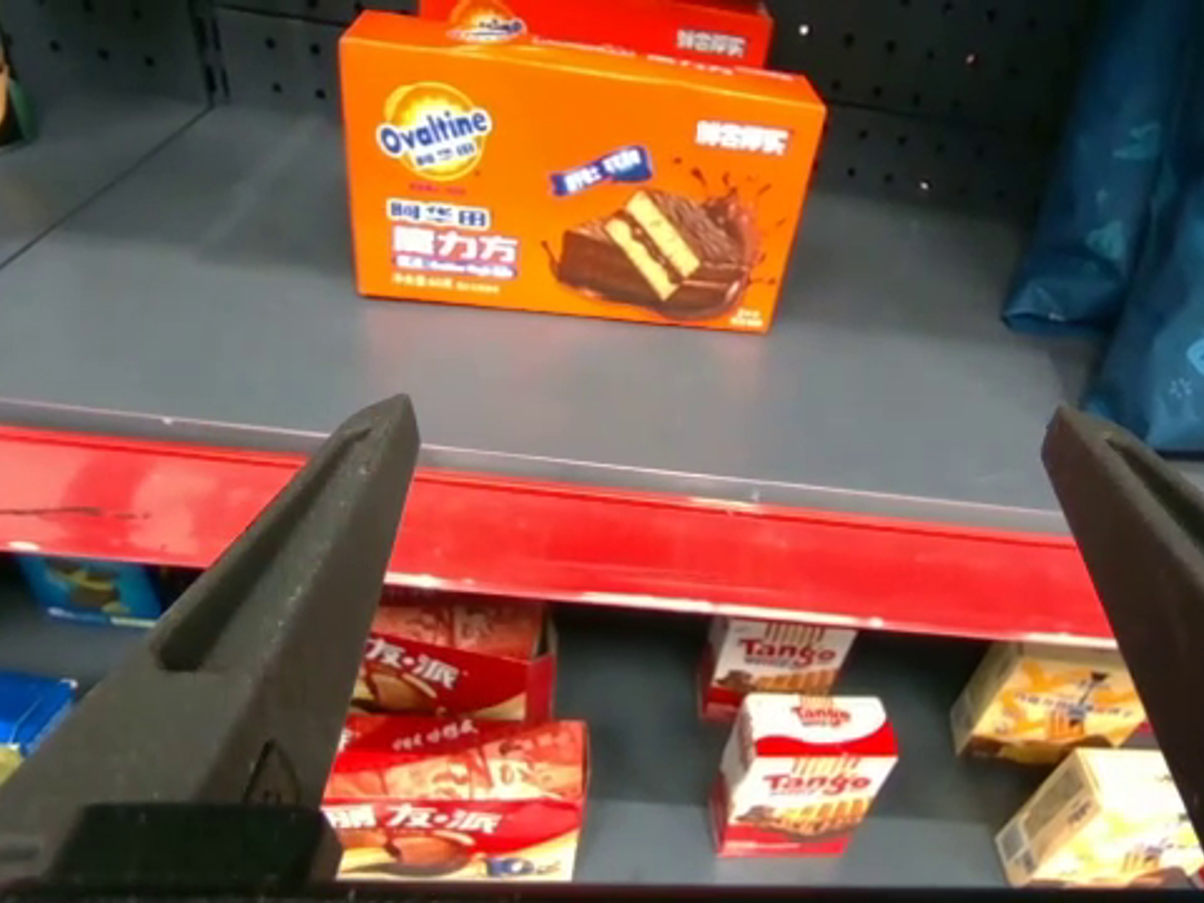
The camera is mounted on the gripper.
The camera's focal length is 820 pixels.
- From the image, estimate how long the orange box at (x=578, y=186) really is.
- About 17.4 cm.
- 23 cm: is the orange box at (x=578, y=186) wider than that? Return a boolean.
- false
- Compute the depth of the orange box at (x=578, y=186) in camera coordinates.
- Looks like 31.5 cm.
